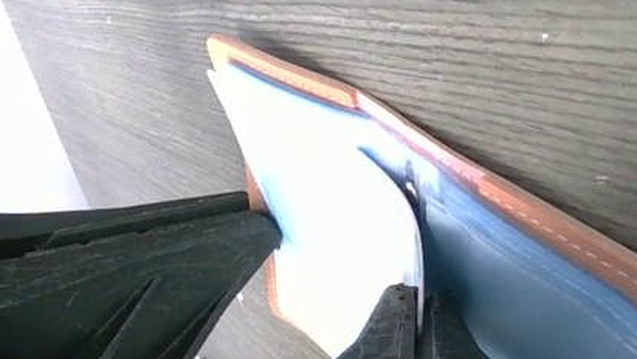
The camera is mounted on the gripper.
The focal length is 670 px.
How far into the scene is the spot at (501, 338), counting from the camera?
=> roughly 5 inches
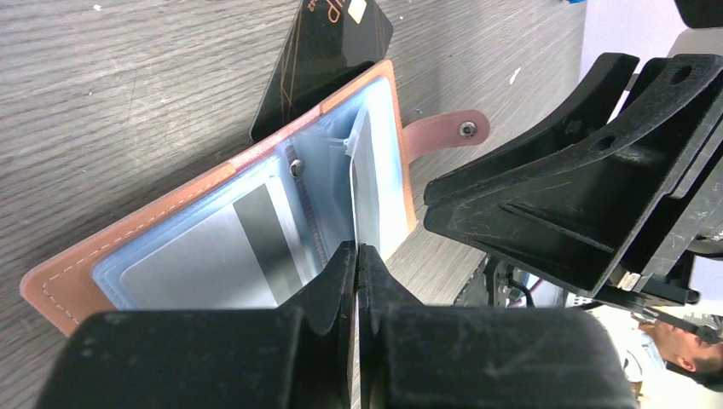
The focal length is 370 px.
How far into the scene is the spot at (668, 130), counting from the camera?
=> roughly 5 inches
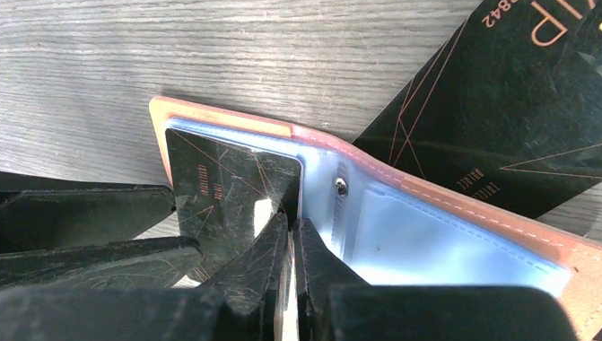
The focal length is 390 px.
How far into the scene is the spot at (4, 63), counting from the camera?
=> roughly 8 inches
